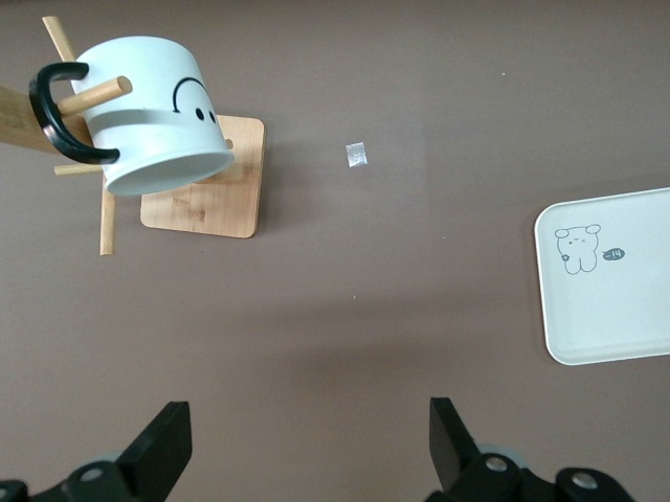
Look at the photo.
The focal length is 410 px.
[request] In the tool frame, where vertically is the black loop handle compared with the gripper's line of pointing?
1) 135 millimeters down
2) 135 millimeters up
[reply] 2) 135 millimeters up
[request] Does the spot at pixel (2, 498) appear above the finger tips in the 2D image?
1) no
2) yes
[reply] 1) no
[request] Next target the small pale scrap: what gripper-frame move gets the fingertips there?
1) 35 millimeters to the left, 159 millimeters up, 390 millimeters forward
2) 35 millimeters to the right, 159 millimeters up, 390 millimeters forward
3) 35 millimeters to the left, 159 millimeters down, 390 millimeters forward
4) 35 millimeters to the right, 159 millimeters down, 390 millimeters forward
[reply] 2) 35 millimeters to the right, 159 millimeters up, 390 millimeters forward
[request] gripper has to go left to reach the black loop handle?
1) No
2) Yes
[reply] 2) Yes
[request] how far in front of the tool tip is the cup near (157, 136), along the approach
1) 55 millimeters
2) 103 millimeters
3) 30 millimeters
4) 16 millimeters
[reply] 2) 103 millimeters
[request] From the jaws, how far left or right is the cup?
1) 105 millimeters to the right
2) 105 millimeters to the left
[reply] 2) 105 millimeters to the left
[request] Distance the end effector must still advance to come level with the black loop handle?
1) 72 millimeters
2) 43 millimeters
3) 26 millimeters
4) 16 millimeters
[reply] 1) 72 millimeters
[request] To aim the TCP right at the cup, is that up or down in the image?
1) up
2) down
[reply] 1) up
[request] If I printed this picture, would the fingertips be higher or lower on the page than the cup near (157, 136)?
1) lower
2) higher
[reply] 1) lower
